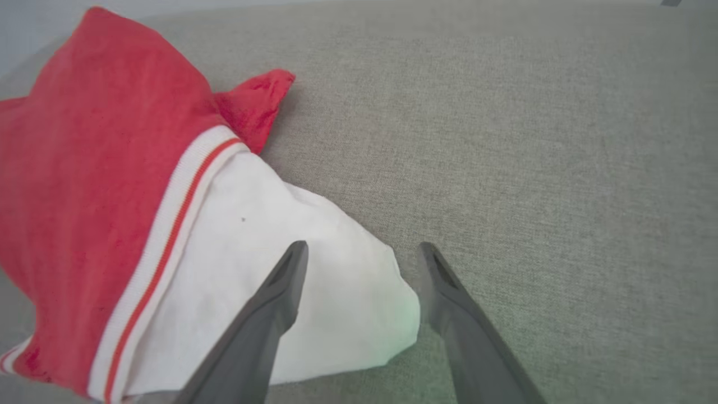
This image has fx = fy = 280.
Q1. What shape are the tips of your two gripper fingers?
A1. They are narrow and blunt, widening toward the bottom of the view.

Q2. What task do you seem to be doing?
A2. Probably picking up or folding a cloth item.

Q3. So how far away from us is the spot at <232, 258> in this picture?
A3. 0.121m

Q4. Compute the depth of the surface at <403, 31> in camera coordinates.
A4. 0.240m

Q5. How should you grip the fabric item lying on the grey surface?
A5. Pinch an edge gently and lift slowly.

